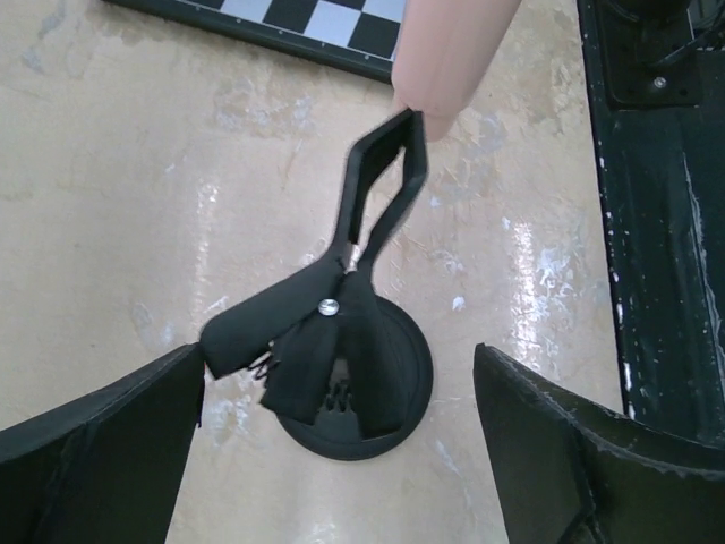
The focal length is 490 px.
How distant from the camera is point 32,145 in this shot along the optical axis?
14.84 inches

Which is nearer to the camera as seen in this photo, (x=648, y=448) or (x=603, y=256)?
(x=648, y=448)

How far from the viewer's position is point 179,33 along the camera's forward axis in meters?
0.404

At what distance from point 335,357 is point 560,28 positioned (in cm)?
40.3

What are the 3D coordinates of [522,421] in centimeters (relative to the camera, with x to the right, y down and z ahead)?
(3.5, 3.2, 10.5)

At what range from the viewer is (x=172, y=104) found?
1.264 ft

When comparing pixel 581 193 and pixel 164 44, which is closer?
pixel 581 193

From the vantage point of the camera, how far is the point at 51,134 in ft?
1.245

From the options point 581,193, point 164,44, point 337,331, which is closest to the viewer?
point 337,331

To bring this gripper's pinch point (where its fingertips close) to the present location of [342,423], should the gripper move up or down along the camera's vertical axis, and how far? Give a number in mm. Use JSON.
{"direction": "down", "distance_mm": 72}

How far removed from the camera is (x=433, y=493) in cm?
30.7

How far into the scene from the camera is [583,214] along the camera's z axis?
0.357 meters

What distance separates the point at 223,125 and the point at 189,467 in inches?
9.85

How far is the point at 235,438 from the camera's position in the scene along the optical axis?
1.039 feet

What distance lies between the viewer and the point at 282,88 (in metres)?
0.388

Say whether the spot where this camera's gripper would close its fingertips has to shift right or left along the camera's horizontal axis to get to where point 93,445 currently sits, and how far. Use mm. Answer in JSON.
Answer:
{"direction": "left", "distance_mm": 40}

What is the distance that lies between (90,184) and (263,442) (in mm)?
233

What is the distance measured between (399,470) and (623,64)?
350mm

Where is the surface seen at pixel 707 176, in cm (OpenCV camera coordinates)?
(25.5, -7.1, 35.6)

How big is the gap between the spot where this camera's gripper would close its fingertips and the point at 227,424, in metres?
0.204

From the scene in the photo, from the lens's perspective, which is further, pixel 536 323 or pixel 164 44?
pixel 164 44

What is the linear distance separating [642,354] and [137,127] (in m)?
0.407

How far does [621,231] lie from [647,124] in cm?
9.2

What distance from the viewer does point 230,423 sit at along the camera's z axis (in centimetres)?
31.9

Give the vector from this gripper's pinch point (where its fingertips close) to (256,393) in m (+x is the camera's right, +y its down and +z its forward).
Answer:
(-0.063, 0.056, 0.177)

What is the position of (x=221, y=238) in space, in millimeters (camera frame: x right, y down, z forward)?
(-103, -24, 355)

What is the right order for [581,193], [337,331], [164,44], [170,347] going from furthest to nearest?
[164,44] > [581,193] > [170,347] > [337,331]
